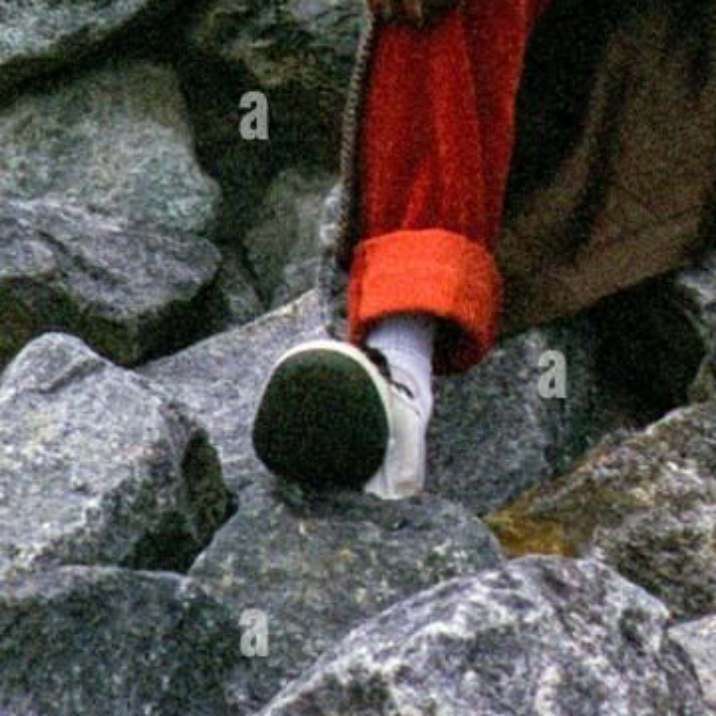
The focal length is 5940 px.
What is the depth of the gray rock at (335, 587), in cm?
629.3
